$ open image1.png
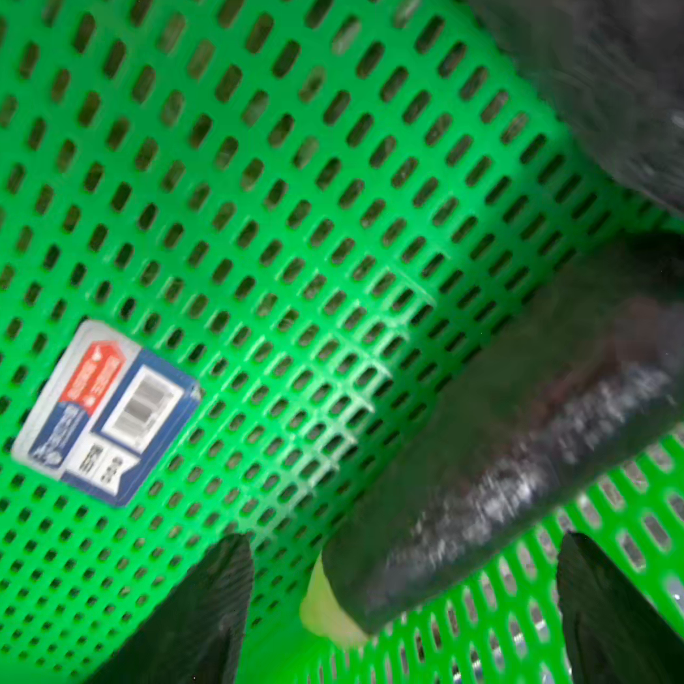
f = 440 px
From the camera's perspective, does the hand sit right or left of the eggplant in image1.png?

left

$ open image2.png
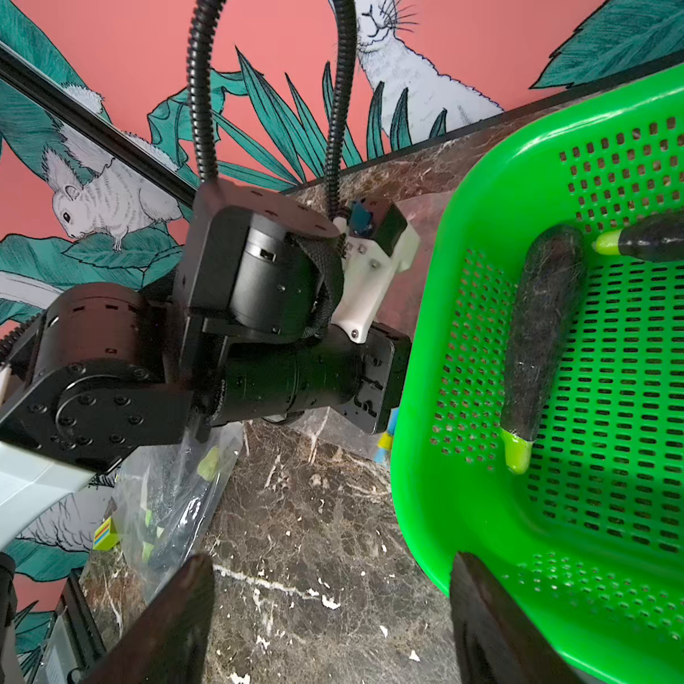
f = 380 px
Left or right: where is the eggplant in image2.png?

right

